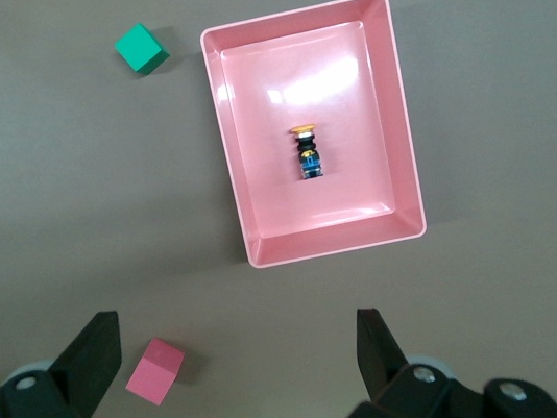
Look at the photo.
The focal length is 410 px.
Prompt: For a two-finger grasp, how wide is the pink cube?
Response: Somewhere near 6.0 cm.

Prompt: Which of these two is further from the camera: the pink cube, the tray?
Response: Farther: the pink cube

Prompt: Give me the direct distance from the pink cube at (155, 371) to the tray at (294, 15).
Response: Estimated: 55.2 cm.

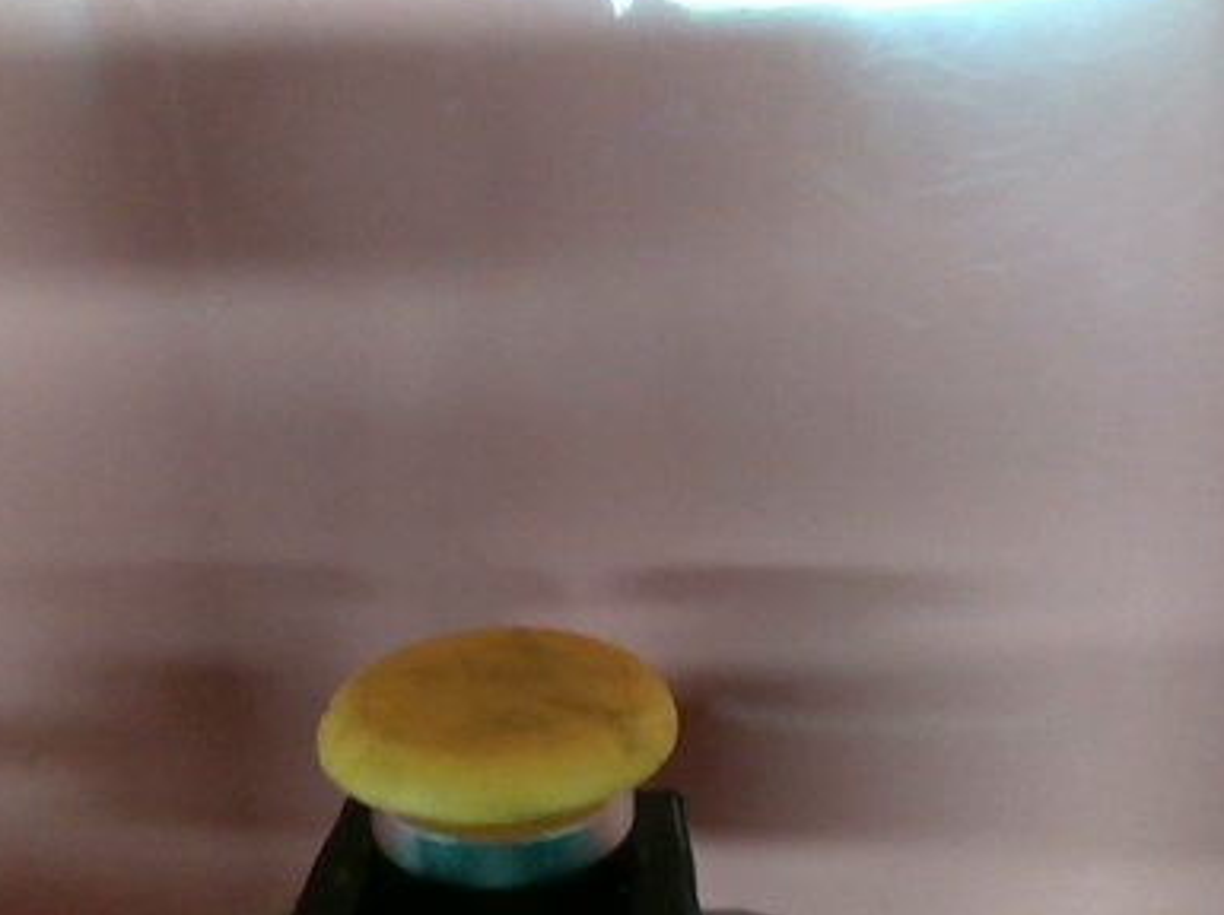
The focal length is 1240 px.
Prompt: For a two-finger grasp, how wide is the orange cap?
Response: Somewhere near 3.9 cm.

